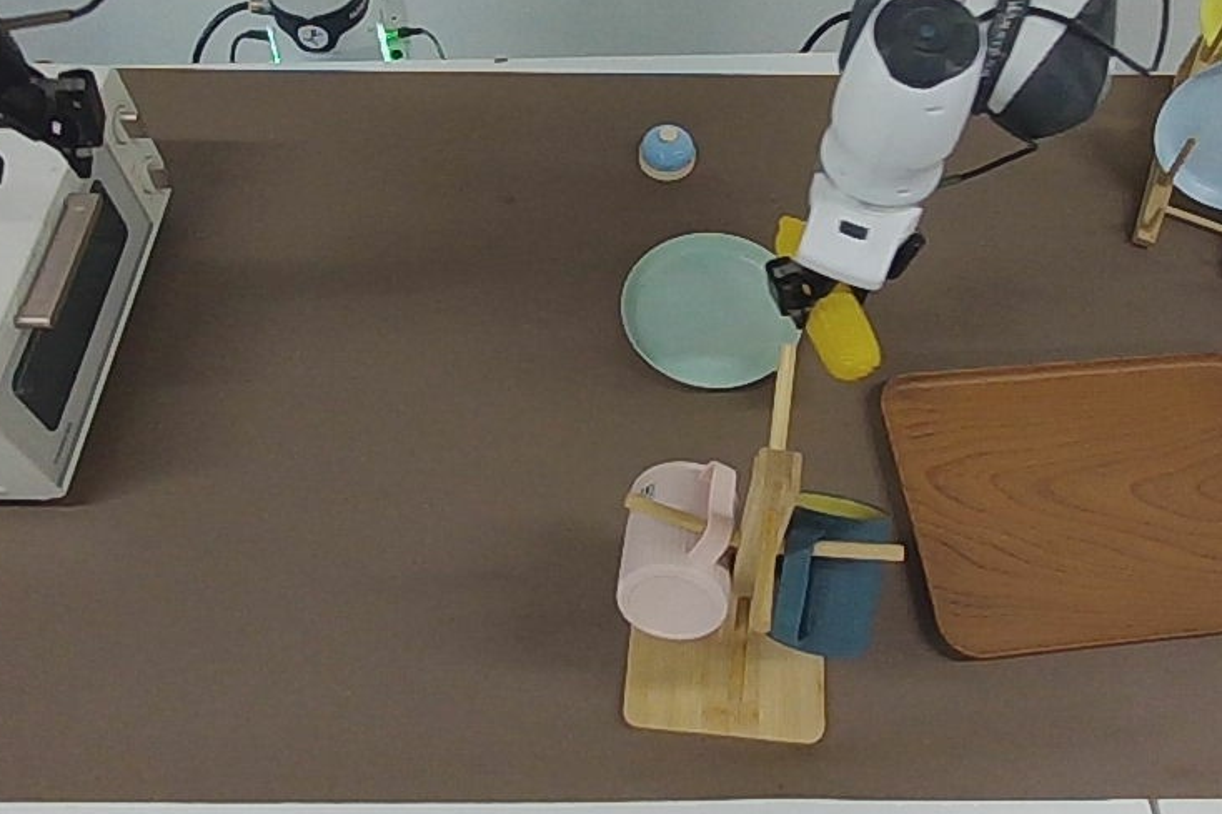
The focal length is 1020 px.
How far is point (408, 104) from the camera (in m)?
1.21
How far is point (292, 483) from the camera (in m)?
0.93
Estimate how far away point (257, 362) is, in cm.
100.1
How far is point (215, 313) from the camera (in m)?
1.03
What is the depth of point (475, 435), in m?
0.96
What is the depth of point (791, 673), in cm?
83.1
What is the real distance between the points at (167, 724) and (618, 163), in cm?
69.0
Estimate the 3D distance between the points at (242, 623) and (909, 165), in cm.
65.4
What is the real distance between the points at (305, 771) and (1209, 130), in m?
1.05
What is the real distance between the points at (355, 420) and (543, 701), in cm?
31.5
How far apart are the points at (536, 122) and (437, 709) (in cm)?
65.0
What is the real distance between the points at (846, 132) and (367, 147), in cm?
65.4
